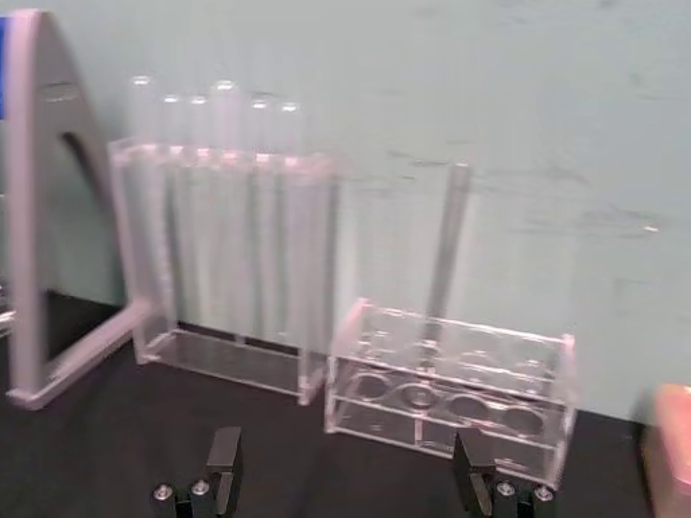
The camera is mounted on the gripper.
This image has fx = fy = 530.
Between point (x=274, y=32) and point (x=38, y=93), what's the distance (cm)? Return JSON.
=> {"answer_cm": 16.7}
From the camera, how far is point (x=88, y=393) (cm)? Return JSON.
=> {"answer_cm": 40.2}
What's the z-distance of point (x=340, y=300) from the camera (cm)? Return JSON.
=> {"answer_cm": 45.1}
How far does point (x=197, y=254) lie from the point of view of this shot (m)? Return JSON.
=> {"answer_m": 0.482}
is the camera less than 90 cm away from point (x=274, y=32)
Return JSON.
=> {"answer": true}
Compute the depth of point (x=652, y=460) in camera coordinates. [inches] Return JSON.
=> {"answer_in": 13.6}
